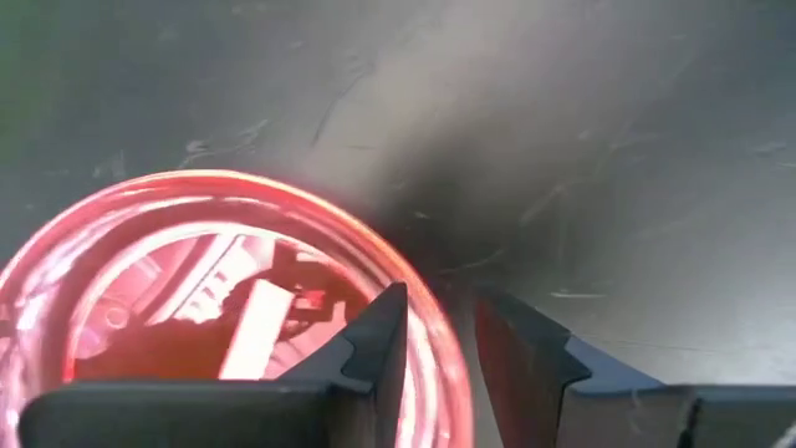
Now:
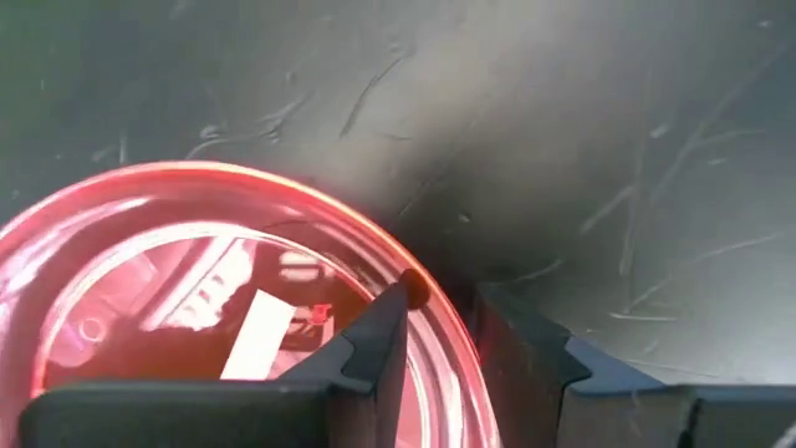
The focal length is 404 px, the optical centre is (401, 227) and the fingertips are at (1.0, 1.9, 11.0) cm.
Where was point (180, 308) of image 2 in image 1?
[187, 303]
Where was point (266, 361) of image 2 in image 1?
[265, 352]
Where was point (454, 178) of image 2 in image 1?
[412, 181]
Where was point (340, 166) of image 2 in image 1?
[312, 173]
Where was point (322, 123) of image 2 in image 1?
[293, 136]
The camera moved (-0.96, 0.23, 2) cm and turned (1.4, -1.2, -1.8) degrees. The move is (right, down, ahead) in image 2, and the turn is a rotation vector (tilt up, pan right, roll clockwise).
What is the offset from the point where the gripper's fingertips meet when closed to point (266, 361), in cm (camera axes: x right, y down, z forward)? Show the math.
Same point in image 1: (265, 352)
Lens distortion: small
With the camera's turn undone = (265, 352) rotated by (-1.4, 1.2, 1.8) degrees = (269, 358)
Disparity in x = 269 - 266 = 3 px, too small to triangulate
Depth by eye ≈ 12.9 cm
Right of the camera = (x - centre x) * depth / focal length = (266 - 401) * 12.9 / 404 = -4.3 cm
Down from the camera = (y - centre y) * depth / focal length = (361 - 227) * 12.9 / 404 = 4.3 cm
From the fingertips = (right, down, depth) - fingertips = (-4.3, 4.3, 12.9) - (1.0, 1.9, 11.0) = (-5.3, 2.4, 1.9) cm
Between the fingers? no
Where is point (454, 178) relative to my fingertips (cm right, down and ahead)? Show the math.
Same point in image 1: (412, 181)
Lens distortion: small
With the camera's turn undone = (412, 181) rotated by (-1.4, 1.2, 1.8) degrees = (422, 191)
Disparity in x = 422 - 454 = -32 px
Pixels from centre = 422 - 401 = 21 px
Depth = (focal length * move right - pixels from centre * move ahead) / disparity = (404 * (-0.96) - 21 * 2) / (-32) = (-387.84 - 42) / (-32) = -429.84 / (-32) = 13.4 cm
Right of the camera = (x - centre x) * depth / focal length = (454 - 401) * 13.4 / 404 = 1.8 cm
Down from the camera = (y - centre y) * depth / focal length = (178 - 227) * 13.4 / 404 = -1.6 cm
From the fingertips = (right, down, depth) - fingertips = (1.8, -1.6, 13.4) - (1.0, 1.9, 11.0) = (0.8, -3.5, 2.4) cm
Between the fingers? no
